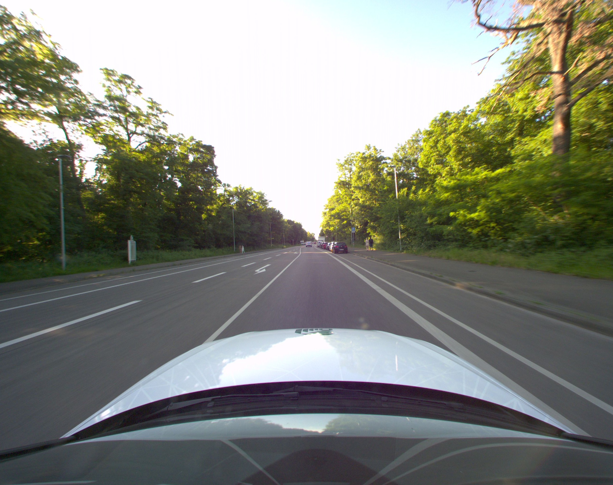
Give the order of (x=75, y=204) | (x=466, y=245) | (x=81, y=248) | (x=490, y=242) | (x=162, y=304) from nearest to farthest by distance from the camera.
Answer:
(x=162, y=304), (x=490, y=242), (x=466, y=245), (x=75, y=204), (x=81, y=248)

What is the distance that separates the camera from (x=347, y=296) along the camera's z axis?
6.41 meters

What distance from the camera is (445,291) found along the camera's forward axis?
6.86 metres

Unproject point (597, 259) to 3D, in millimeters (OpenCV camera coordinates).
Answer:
(9294, 600, 7430)

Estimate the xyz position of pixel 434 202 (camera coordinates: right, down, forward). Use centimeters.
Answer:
(981, -305, 1823)

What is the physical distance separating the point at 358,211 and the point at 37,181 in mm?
35258

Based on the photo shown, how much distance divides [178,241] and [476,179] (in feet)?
131

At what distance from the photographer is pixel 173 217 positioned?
3565cm

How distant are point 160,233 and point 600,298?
43.2 meters

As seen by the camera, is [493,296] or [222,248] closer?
[493,296]

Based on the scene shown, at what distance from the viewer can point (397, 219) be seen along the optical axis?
22.9 meters

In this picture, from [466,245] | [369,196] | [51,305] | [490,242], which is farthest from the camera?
[369,196]

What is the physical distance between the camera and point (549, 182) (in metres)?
9.58

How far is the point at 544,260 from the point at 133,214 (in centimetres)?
3974

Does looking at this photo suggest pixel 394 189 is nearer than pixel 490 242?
No

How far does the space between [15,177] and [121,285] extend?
12251 millimetres

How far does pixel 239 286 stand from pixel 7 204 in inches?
549

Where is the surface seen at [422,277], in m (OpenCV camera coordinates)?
(4.60, 1.48, 9.46)

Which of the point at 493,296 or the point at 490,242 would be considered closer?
the point at 493,296

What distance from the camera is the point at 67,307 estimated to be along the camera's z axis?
20.7 ft

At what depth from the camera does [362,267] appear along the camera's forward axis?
520 inches

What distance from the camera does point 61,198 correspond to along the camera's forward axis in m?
16.9

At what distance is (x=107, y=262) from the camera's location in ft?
67.0
